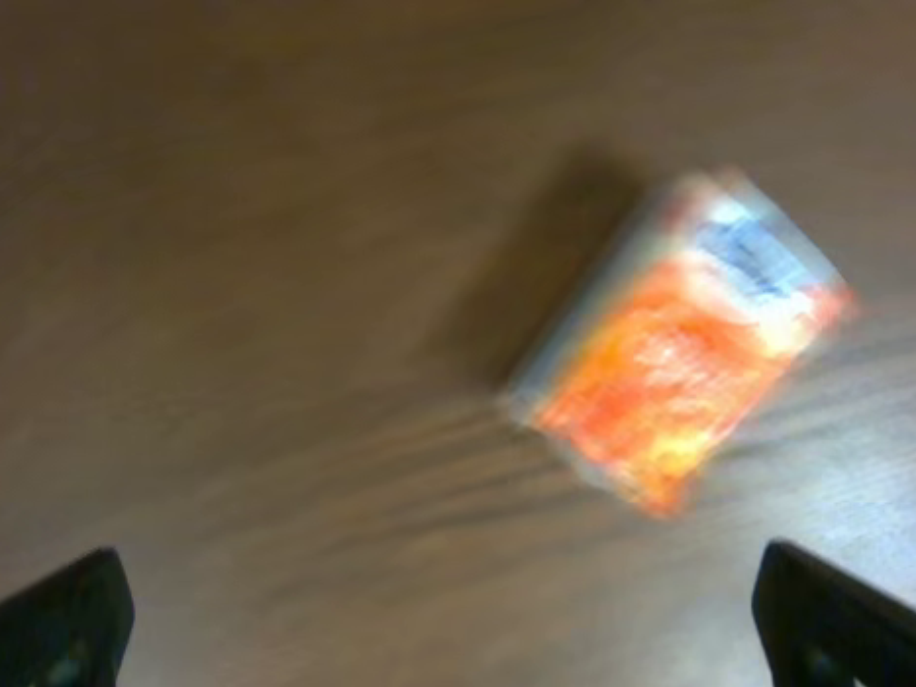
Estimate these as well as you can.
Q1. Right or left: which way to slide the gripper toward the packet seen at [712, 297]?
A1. Right.

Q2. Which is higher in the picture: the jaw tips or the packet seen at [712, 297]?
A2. The packet seen at [712, 297].

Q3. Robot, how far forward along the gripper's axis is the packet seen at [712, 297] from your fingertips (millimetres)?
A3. 75 millimetres.

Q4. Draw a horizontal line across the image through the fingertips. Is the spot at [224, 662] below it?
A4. Yes.

